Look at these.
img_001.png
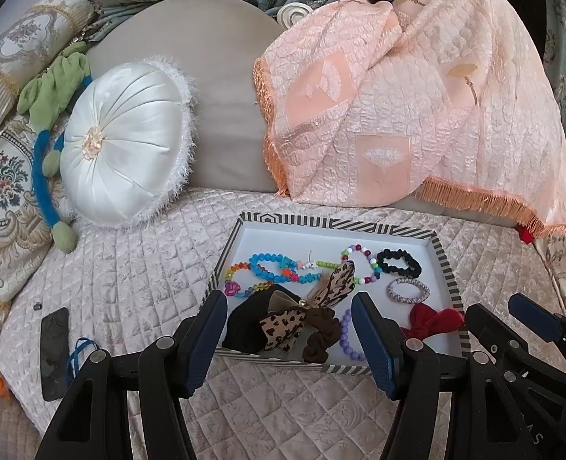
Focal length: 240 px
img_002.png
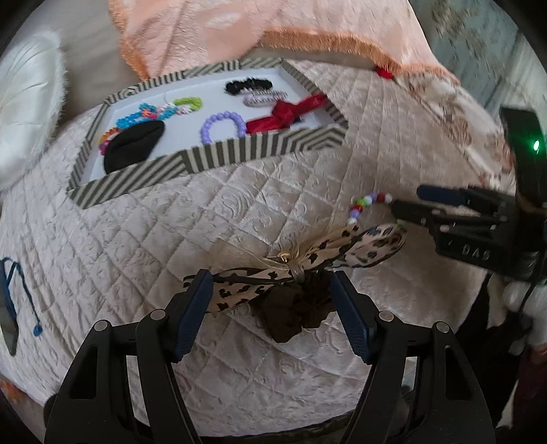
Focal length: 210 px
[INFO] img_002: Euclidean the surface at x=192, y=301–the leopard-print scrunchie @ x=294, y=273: 0.064 m
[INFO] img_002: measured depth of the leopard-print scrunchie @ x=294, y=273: 0.124 m
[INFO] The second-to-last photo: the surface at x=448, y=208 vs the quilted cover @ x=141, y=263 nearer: the quilted cover @ x=141, y=263
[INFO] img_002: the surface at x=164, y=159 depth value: 0.170 m
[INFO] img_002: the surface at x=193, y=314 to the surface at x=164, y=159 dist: 0.147 m
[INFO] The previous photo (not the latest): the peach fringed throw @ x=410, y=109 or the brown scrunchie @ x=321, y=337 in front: the brown scrunchie
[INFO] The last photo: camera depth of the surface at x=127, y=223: 0.173 m
